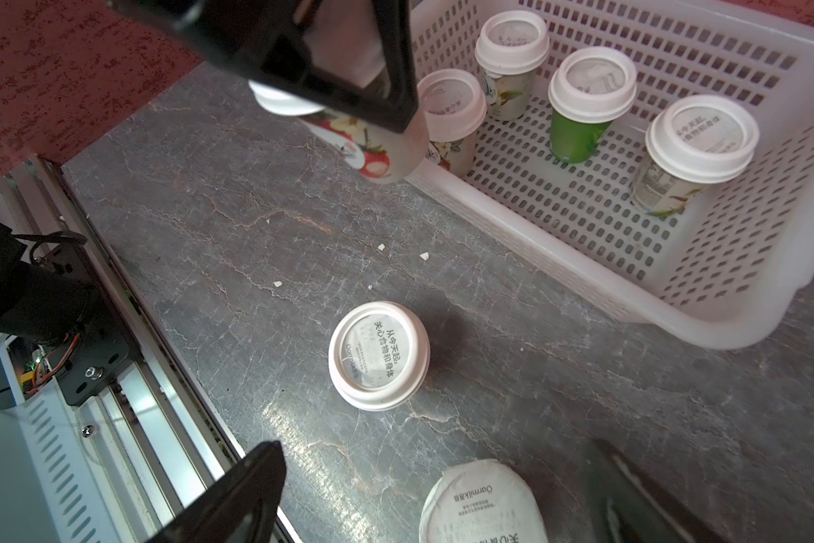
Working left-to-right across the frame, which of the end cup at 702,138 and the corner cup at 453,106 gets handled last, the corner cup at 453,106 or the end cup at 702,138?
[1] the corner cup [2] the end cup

2

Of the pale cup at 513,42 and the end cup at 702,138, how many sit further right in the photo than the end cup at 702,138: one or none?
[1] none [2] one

1

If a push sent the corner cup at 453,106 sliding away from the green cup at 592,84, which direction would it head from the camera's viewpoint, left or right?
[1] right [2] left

2

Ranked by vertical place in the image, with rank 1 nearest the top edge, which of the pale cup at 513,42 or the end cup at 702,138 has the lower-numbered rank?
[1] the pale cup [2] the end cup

1

